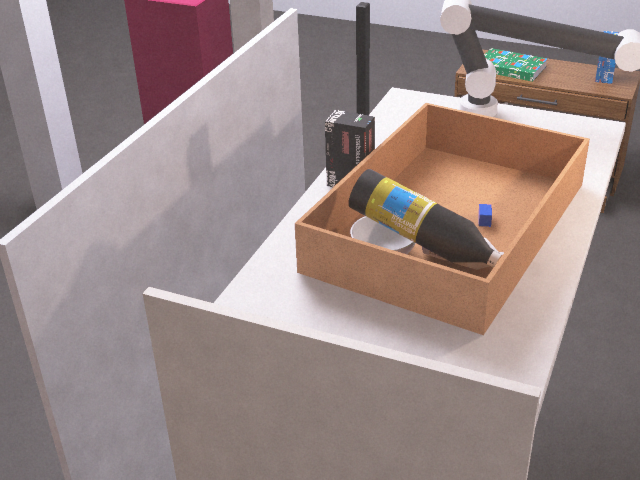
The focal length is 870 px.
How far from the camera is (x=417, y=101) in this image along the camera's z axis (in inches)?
94.28

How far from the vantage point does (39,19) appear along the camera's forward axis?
309.3 cm

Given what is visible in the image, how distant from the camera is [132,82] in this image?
15.008 feet

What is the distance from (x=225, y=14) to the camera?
3.303 metres

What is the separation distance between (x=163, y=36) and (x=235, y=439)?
6.654 ft

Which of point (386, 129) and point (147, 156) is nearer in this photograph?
point (147, 156)

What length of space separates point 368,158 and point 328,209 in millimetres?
180

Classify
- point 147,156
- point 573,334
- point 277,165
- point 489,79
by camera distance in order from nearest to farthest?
point 147,156, point 489,79, point 277,165, point 573,334

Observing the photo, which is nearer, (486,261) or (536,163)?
(486,261)

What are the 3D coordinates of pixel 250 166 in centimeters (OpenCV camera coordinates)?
(-19.1, -20.2, 240.0)

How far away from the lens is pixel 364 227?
5.991ft

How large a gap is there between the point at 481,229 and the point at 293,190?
963 millimetres

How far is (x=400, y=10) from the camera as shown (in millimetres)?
5053

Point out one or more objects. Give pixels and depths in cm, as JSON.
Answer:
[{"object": "bottle", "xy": [420, 220], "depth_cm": 166.5}, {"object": "block", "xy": [485, 215], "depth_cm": 186.0}]

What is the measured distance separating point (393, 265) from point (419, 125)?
0.586 metres

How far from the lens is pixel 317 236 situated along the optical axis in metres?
1.683

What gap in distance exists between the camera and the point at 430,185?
2.023 meters

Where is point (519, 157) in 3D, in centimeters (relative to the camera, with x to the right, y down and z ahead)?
(46.8, -19.3, 205.0)
